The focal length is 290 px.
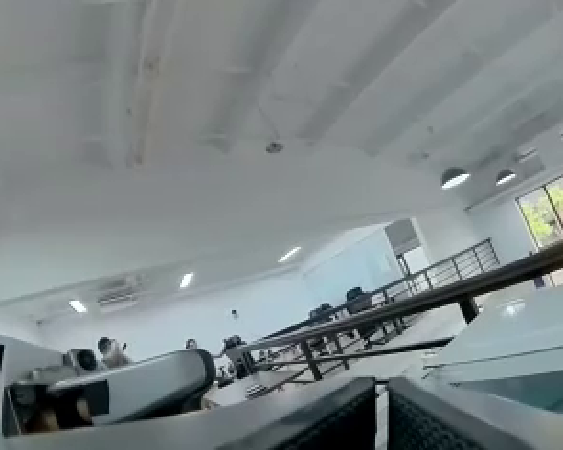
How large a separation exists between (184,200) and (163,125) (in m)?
0.966

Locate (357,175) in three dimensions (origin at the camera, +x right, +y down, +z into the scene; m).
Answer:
(1.298, -0.896, 4.990)

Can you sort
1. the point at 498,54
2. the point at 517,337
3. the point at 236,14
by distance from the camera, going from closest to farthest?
the point at 517,337
the point at 236,14
the point at 498,54

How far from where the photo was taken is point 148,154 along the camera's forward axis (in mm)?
3750

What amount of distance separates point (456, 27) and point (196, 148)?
3.875 meters

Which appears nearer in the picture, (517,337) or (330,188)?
(517,337)

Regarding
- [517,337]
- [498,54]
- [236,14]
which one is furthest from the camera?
[498,54]

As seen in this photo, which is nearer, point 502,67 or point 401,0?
point 401,0

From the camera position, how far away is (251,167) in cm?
440.5

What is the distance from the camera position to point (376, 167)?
204.64 inches

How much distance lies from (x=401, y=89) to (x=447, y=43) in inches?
38.82

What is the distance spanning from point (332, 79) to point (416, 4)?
1431 mm

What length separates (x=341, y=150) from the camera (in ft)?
16.544

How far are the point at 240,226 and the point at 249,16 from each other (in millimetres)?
2522

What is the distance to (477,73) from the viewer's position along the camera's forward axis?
3.466m

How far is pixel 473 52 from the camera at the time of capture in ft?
10.819

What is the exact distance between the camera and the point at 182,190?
3991 mm

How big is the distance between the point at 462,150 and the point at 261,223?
451.9cm

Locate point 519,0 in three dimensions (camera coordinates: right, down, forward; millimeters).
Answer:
(2742, -3015, 2341)

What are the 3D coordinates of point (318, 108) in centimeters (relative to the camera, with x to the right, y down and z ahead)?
(49.1, -175.2, 422.4)

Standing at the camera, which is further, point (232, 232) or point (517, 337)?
point (232, 232)

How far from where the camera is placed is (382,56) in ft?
10.890

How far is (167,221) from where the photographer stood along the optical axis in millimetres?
3827
